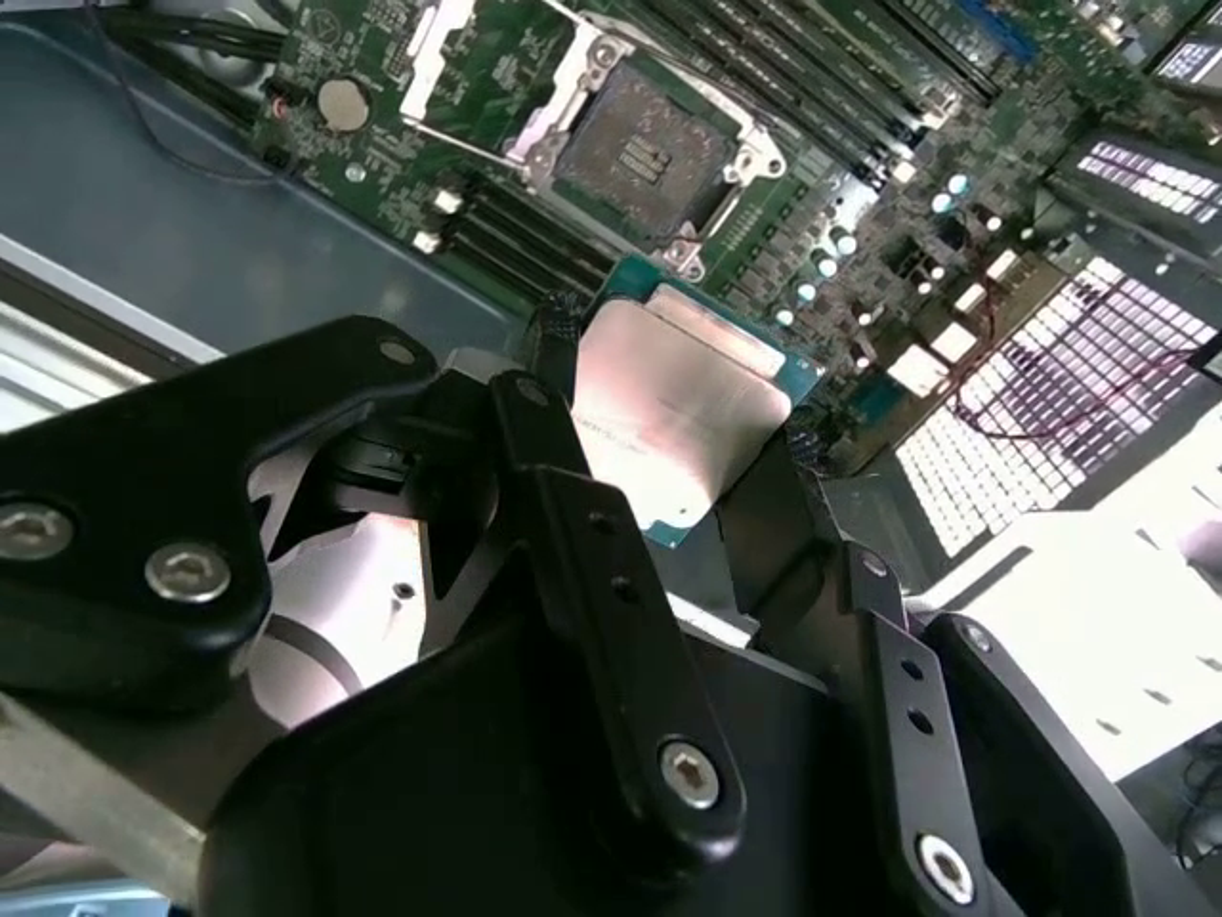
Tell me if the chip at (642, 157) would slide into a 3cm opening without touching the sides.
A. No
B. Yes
A
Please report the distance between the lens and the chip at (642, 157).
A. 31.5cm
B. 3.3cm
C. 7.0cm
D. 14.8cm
A
